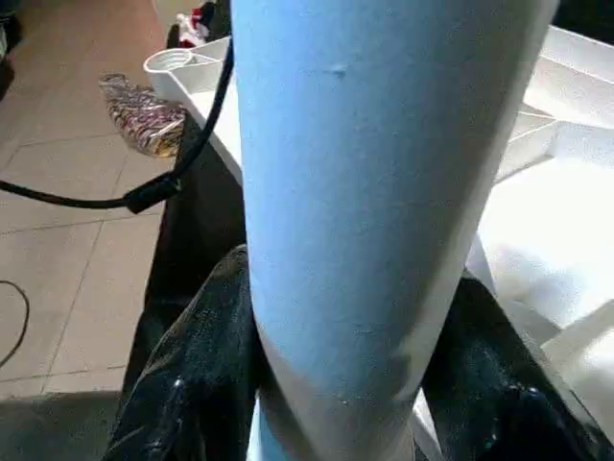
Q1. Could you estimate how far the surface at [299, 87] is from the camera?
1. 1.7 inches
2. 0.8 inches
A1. 1.

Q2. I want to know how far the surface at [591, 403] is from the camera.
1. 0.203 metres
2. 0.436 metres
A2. 1.

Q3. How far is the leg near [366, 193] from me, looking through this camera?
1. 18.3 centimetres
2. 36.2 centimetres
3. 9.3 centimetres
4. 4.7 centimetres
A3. 4.

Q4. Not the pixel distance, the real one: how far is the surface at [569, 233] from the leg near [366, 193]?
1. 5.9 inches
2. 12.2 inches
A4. 2.

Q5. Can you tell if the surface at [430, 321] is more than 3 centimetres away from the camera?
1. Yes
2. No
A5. 1.

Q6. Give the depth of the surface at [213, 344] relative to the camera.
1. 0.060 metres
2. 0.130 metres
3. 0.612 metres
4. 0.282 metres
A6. 1.

